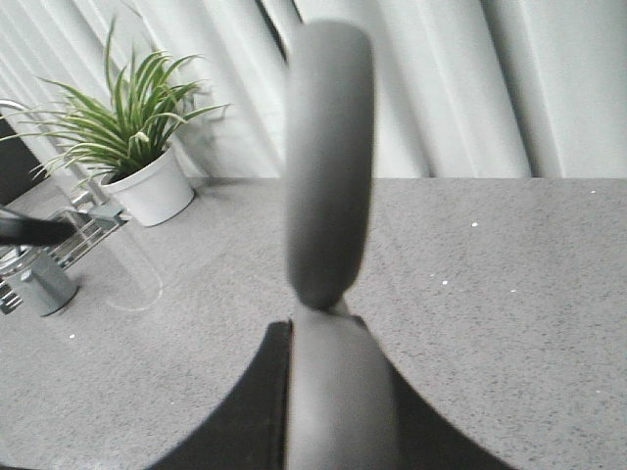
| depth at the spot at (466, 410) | 15.9 in |
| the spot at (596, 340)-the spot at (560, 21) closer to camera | the spot at (596, 340) |
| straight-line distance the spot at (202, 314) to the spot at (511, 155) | 19.0 in |
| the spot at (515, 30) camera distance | 20.7 in |
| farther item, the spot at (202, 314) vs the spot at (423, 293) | the spot at (202, 314) |
